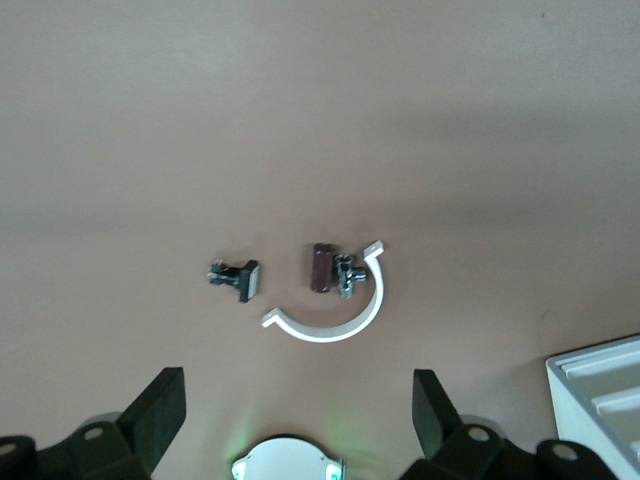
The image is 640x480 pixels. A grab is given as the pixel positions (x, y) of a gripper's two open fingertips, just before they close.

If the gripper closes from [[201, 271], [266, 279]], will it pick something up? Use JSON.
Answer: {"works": true}

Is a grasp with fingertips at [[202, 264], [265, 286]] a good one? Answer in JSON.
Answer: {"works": true}

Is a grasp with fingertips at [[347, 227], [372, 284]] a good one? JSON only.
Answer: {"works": false, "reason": "blocked"}

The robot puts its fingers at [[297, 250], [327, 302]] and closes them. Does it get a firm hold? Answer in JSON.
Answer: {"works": false, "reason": "slips"}

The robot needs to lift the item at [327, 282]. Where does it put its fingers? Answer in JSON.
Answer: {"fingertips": [[311, 244], [339, 298]]}

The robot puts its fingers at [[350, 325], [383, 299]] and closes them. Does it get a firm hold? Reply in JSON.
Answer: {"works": false, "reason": "finger_hits_object"}

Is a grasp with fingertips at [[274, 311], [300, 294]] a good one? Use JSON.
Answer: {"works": false, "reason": "too_narrow"}

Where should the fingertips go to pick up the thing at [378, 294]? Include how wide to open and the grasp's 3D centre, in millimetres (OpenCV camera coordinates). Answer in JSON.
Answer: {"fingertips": [[334, 315], [355, 340]], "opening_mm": 54, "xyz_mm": [32, 122, 561]}

